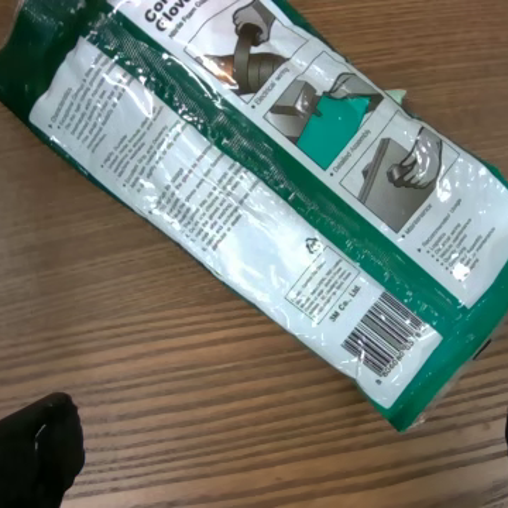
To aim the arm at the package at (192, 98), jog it 0.05 m left and 0.04 m up.
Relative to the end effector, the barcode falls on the right.
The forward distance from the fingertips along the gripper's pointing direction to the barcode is 0.12 m.
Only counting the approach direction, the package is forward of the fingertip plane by 0.15 m.
